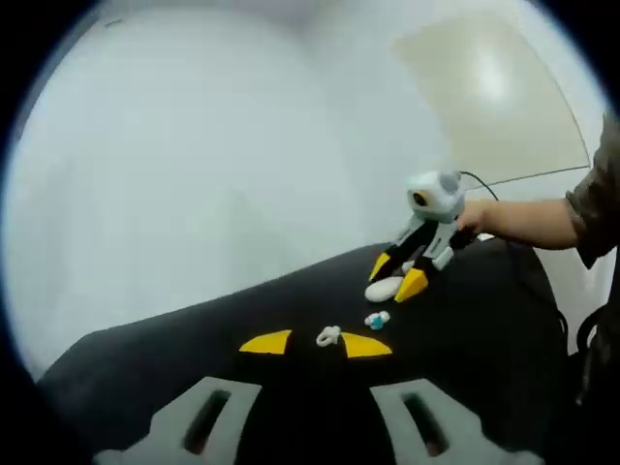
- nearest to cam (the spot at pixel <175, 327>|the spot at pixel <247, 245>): spot at pixel <175, 327>
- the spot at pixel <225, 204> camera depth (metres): 0.59
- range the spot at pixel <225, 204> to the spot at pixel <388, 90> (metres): 0.78
